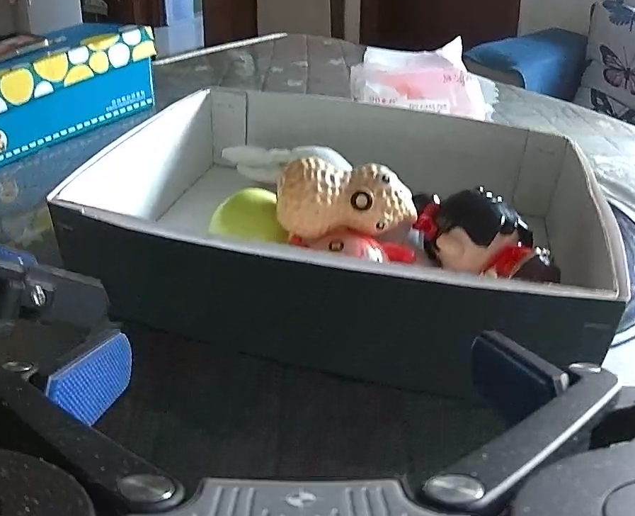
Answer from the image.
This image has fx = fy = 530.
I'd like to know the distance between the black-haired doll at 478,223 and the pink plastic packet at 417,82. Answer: about 9.8 in
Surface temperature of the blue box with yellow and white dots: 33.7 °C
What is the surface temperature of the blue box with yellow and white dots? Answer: Its surface temperature is 33.7 °C.
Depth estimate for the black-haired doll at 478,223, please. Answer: about 10.3 in
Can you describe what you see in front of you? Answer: An open box holding several colourful toys sits on a covered surface in front of my gripper, with a patterned blue box and a pink and white plastic packet behind it.
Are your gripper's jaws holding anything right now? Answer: No, they are open and empty.
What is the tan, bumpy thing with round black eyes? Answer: A peanut-shaped toy.
